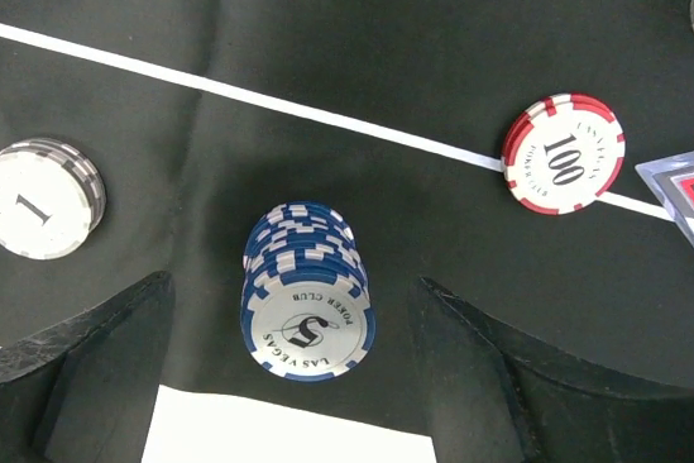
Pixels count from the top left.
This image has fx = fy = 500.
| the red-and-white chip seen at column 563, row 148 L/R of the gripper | right |
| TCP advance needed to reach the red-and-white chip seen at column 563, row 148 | 4.5 centimeters |
